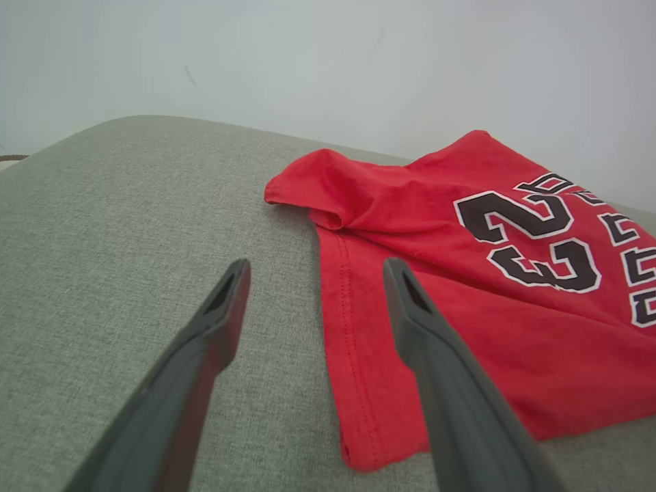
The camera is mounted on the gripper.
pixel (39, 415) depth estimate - 0.13 m.
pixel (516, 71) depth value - 0.52 m.
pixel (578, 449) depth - 0.17 m.
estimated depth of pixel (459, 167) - 0.30 m.
